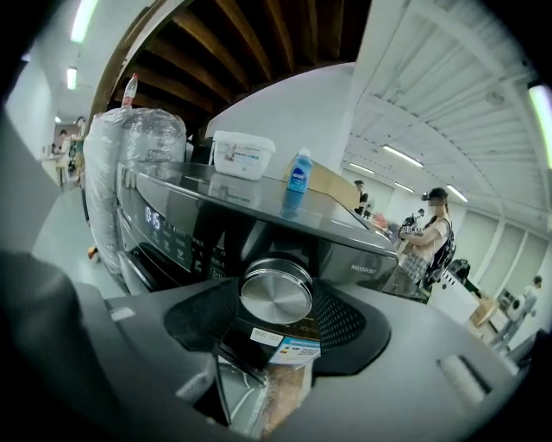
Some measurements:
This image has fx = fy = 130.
Say how far pixel (226, 104) is from the washing machine seen at (197, 192). roughly 1.94m
From the camera, how far is pixel (299, 108)? roughly 1.23m
Q: distance between pixel (391, 155) and the dial seen at (276, 292)? roughly 5.07m
